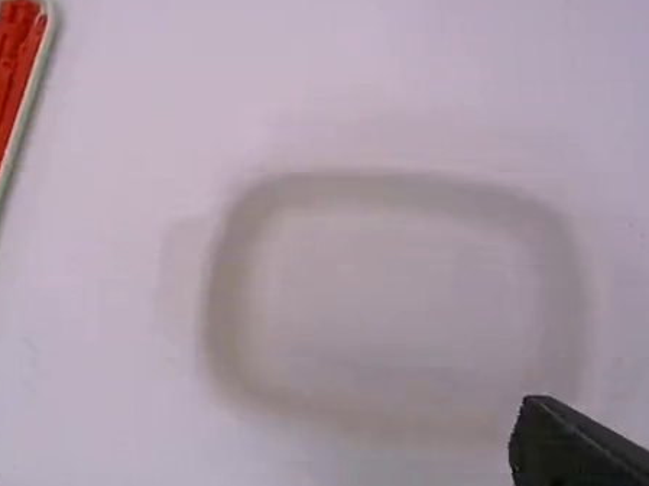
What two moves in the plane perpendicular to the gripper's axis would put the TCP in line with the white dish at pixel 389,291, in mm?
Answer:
77 mm to the right, 97 mm down
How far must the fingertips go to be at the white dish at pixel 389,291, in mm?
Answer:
232 mm
